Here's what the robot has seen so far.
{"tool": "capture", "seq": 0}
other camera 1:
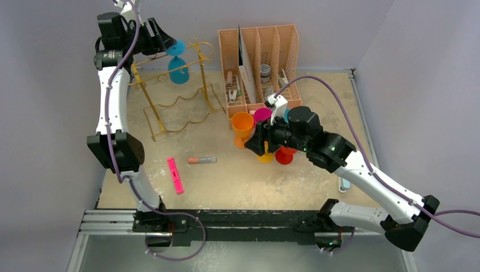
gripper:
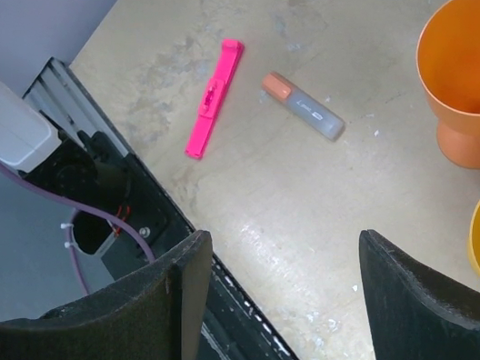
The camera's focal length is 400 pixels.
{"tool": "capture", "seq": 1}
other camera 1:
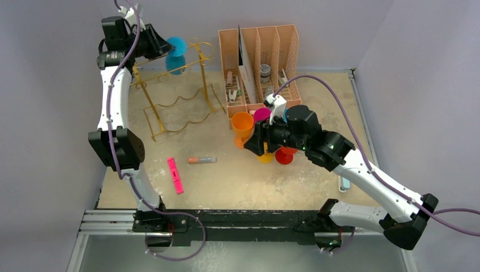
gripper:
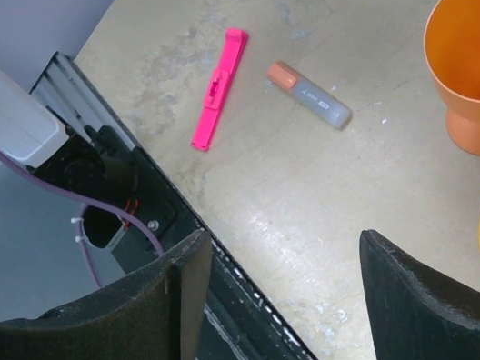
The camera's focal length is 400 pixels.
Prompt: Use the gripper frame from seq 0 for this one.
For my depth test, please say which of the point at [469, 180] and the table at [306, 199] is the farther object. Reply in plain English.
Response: Between the point at [469, 180] and the table at [306, 199], the one lying at greater depth is the table at [306, 199].

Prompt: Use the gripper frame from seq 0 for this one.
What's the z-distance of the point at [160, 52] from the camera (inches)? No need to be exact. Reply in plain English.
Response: From the lens, the point at [160, 52] is about 23 in away.

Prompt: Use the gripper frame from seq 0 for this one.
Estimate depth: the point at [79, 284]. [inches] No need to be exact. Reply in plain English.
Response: The camera sees the point at [79, 284] at a depth of 23 in.

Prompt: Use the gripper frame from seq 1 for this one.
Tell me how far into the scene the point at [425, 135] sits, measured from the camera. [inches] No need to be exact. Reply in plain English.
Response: The point at [425, 135] has a depth from the camera of 15 in.

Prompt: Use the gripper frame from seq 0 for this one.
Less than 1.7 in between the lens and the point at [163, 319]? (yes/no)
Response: No.

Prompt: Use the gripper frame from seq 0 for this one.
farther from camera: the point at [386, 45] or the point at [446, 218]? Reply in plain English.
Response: Of the point at [386, 45] and the point at [446, 218], the one sitting further away is the point at [386, 45].

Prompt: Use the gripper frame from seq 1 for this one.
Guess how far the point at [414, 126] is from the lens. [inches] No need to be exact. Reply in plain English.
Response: In camera coordinates, the point at [414, 126] has a depth of 15 in.

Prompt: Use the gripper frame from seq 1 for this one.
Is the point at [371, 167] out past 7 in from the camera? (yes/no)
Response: Yes.

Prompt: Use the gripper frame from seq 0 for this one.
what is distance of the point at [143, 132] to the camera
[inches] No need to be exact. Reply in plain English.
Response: From the lens, the point at [143, 132] is about 23 in away.

